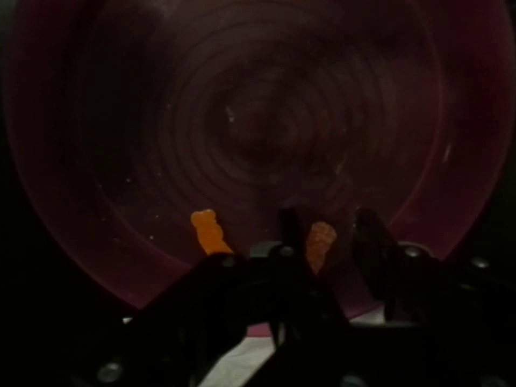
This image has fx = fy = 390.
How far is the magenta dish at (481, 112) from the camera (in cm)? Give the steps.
Actual size: about 20.2 cm
Edges: (13, 158), (505, 158)
Size in the image = 505 - 13 = 492 px
Depth = focal length * actual size / size in the image = 390 * 20.2 / 492 = 16.0 cm
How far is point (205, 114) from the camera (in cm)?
16.1
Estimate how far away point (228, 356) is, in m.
0.22
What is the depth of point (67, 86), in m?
0.15
